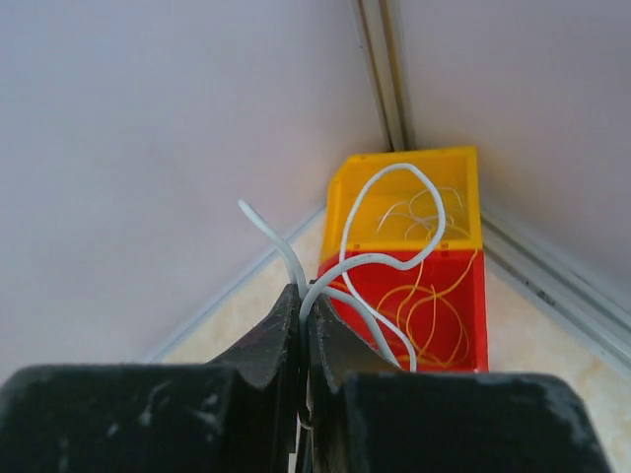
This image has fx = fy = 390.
**So which is further, point (290, 68) or point (546, 102)?**
Point (290, 68)

**So which is further, point (535, 89) or point (432, 163)?**
Point (432, 163)

**So which is further, point (535, 191) or point (304, 270)?**
Point (304, 270)

**Distance of point (273, 366) from the lens, in cm? No need to be exact.**
About 7cm

**Please give distance of point (290, 68) from point (535, 89). In cm, please. No need to be exact.**
About 21cm

**What is the true 3D distance from point (432, 163) to point (535, 191), in cm? No need to be exact.**
About 11cm

